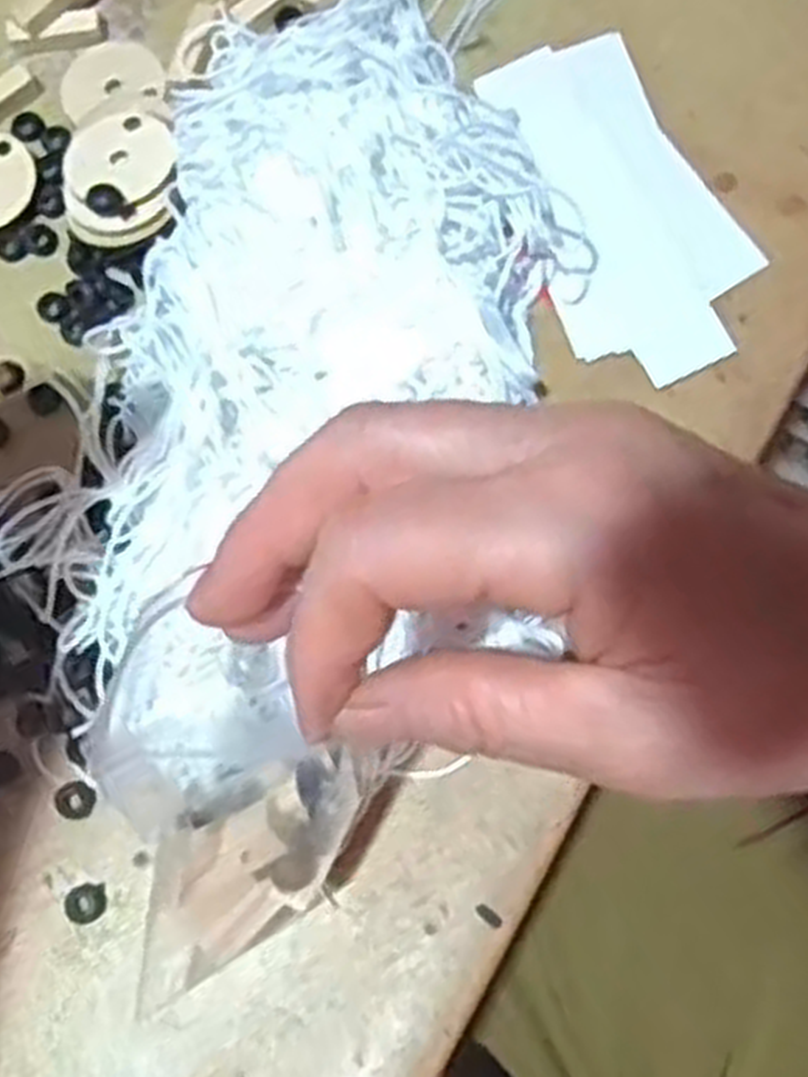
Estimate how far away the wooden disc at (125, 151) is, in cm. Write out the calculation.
Edges: (63, 158), (174, 158)
Actual size ≈ 3.4 cm
Size in pixels = 174 − 63 = 111 px
Focal length ≈ 1190 px
Distance from the camera = focal length × actual size / size in pixels = 1190 × 3.4 / 111 = 36.5 cm
